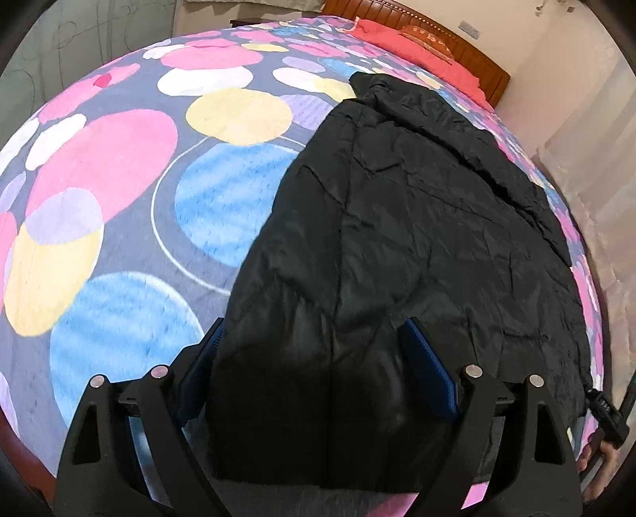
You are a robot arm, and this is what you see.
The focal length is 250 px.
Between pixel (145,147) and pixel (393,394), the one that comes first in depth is pixel (393,394).
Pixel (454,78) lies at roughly 947 mm from the camera.
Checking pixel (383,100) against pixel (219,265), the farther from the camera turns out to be pixel (383,100).
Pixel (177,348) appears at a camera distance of 94 mm.
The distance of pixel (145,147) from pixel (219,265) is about 123 mm.
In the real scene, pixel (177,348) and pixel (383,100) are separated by 299 mm, point to point.
